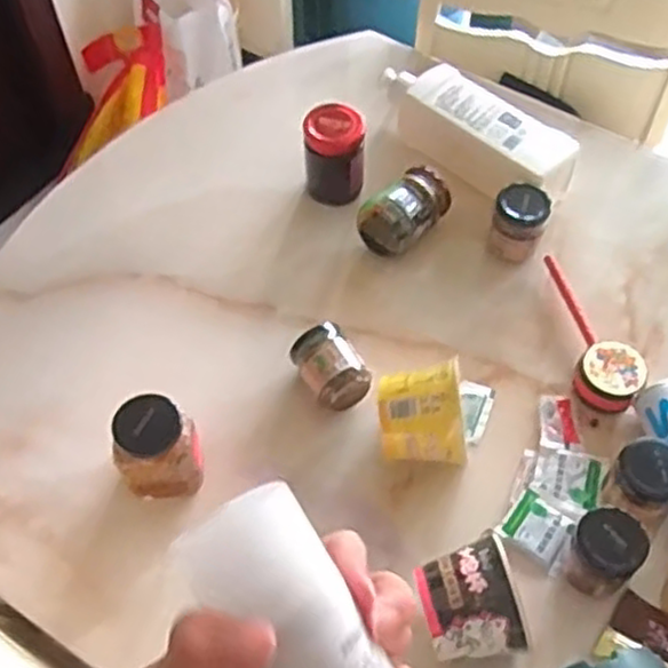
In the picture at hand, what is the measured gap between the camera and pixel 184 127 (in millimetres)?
1026

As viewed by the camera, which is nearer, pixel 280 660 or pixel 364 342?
pixel 280 660

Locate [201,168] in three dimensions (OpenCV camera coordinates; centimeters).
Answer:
(-15.8, -19.7, 98.1)

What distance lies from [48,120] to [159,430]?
1.453m

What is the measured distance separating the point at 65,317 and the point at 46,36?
122.6cm

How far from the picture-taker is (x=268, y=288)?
2.909ft

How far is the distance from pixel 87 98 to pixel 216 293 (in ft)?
4.158

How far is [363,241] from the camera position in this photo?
904 millimetres

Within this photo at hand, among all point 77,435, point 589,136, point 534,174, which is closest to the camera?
point 77,435

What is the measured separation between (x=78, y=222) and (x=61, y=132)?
45.39 inches

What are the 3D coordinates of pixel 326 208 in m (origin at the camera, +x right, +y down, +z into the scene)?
(-0.008, -0.146, 0.952)

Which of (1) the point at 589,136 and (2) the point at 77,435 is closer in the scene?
(2) the point at 77,435

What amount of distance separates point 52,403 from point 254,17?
154.2 centimetres

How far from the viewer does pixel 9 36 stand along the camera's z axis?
178.2cm

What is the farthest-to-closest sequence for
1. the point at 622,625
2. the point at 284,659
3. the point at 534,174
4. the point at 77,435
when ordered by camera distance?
the point at 534,174 → the point at 77,435 → the point at 622,625 → the point at 284,659

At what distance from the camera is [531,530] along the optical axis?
27.94 inches

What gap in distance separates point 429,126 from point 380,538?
0.482m

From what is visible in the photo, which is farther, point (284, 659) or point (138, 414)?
point (138, 414)

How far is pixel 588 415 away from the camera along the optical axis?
2.581ft

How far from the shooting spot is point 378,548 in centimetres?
70.8

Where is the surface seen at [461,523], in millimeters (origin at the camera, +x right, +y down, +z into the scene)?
(116, 172, 720)

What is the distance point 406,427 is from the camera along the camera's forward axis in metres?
0.701

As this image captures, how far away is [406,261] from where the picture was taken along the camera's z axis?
2.928 ft
